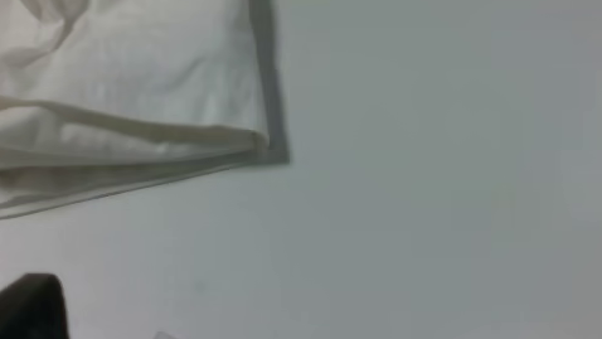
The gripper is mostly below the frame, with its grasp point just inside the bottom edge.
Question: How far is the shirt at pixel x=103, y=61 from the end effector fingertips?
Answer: 37.6 cm

